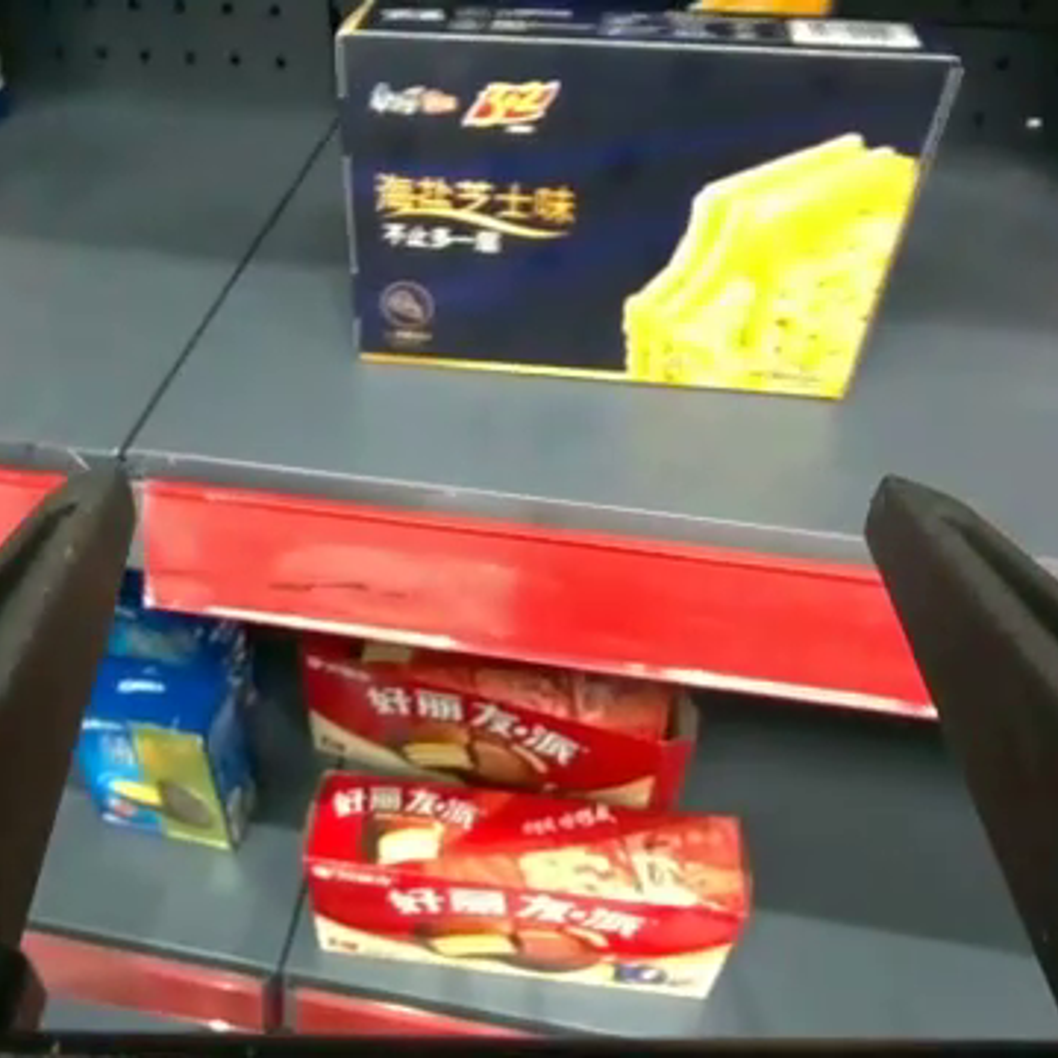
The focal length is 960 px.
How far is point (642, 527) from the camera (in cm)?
28.3
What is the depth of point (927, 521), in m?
0.112
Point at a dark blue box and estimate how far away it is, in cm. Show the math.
Location: (636, 204)
Edge pixels: (346, 183), (910, 213)
Apparent size = √((910 - 346)² + (213 - 183)²) = 565 px
Physical size ≈ 17.0 cm
Depth = focal length · physical size / apparent size = 960 · 17.0 / 565 = 28.9 cm
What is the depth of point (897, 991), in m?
0.598
